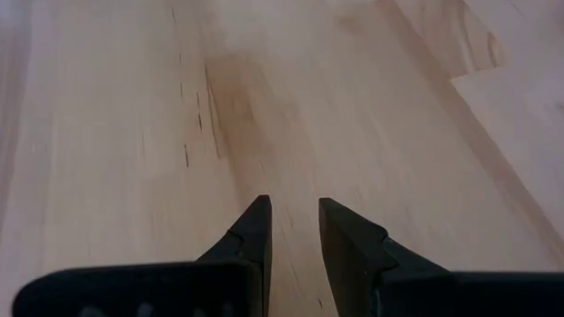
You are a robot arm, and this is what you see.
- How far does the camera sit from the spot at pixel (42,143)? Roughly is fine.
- 16 centimetres
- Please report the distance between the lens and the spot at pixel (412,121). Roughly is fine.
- 16 centimetres
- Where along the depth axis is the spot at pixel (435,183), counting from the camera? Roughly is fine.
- 15 centimetres
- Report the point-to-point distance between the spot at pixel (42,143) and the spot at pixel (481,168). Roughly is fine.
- 24 centimetres
